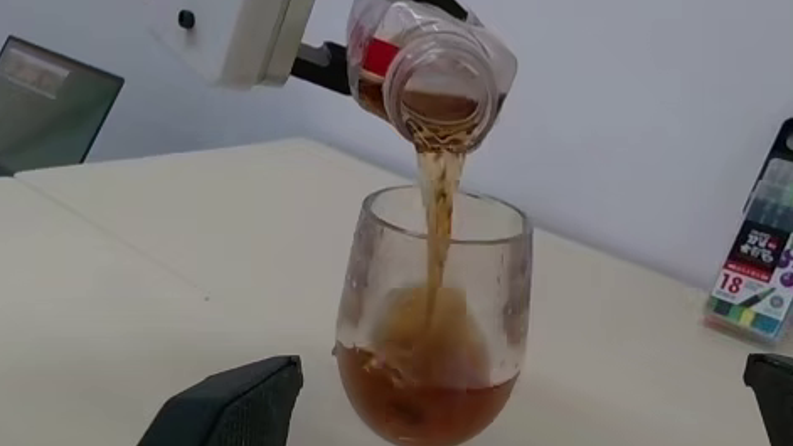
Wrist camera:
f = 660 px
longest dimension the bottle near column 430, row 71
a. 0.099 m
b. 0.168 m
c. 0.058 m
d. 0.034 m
c.
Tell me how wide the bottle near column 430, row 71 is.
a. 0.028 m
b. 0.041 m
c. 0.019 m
b.
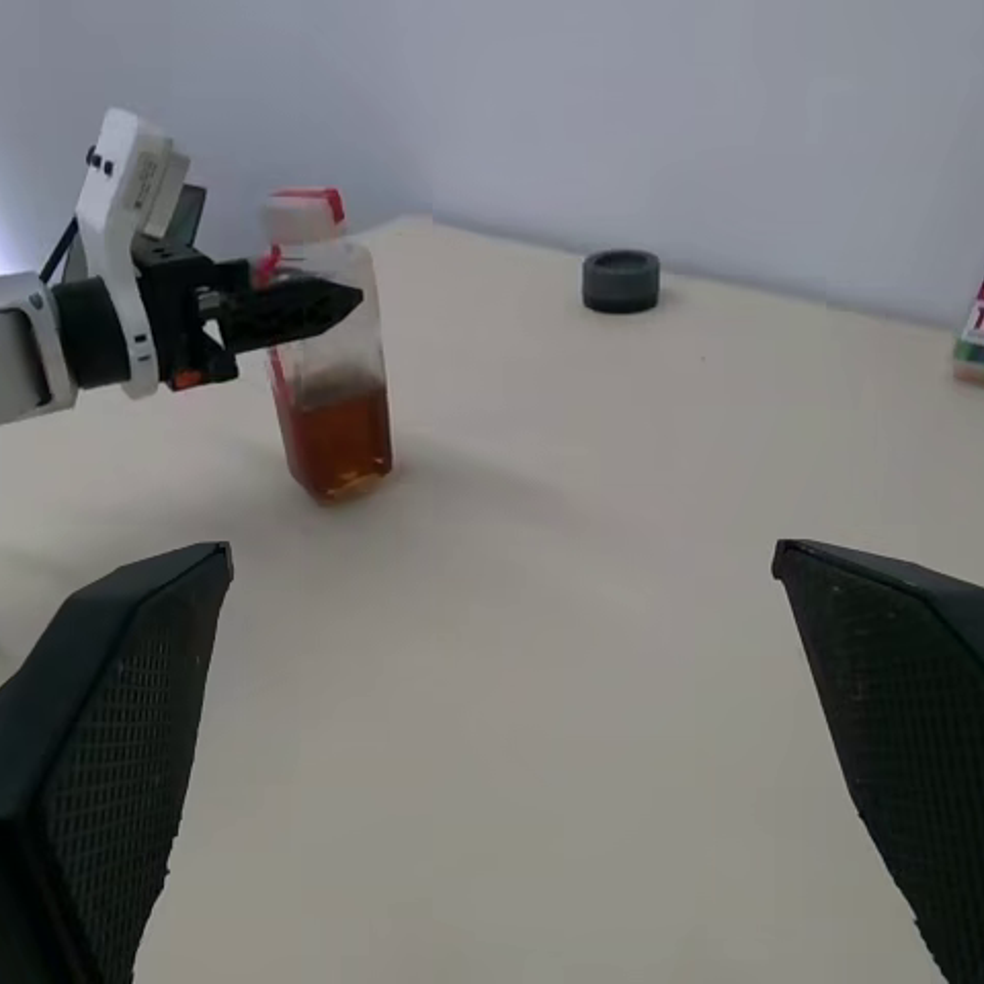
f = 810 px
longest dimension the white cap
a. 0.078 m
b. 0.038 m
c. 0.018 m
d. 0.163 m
b.
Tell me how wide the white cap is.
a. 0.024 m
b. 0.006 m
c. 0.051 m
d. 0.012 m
a.
